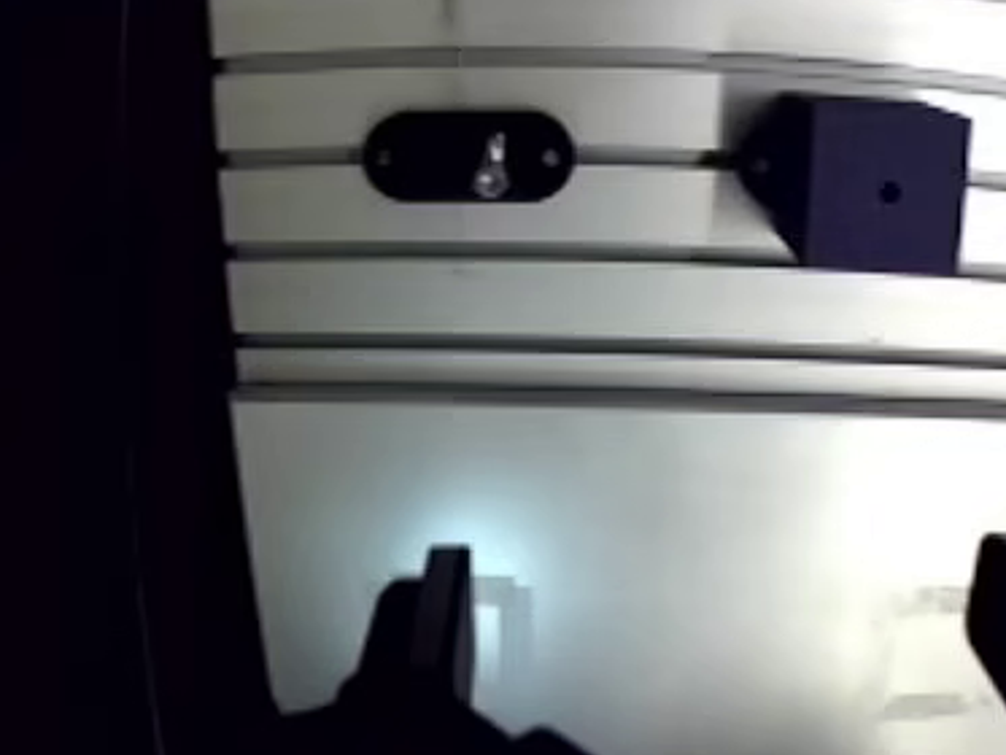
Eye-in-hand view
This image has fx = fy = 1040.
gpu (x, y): Gpu not found.
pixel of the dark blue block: (867, 182)
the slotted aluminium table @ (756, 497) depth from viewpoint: 0.561 m.
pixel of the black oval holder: (416, 157)
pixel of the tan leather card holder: Can't see any tan leather card holder.
